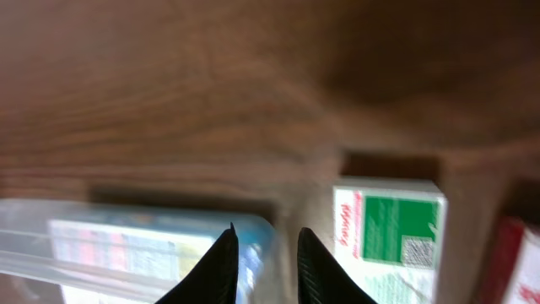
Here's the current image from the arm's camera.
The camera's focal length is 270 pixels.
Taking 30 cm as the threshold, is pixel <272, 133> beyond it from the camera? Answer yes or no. no
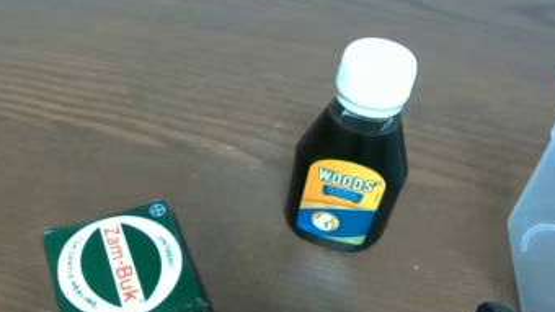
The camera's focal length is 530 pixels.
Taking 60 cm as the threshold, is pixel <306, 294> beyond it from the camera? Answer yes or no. no
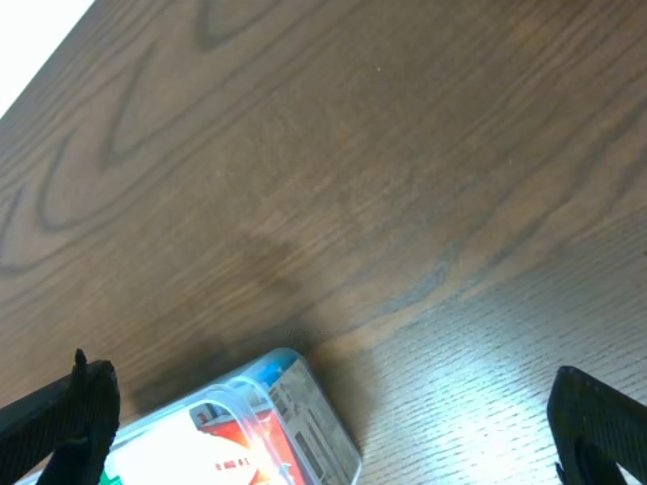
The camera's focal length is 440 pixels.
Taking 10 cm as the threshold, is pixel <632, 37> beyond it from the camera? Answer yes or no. yes
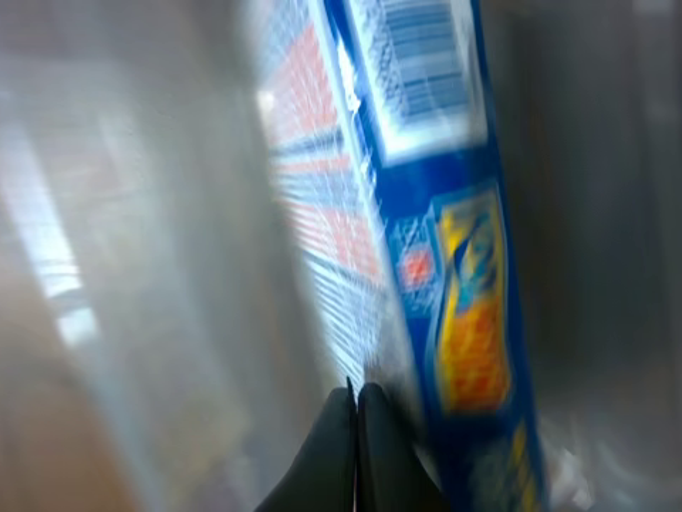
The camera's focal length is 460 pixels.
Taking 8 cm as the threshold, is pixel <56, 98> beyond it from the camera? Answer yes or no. yes
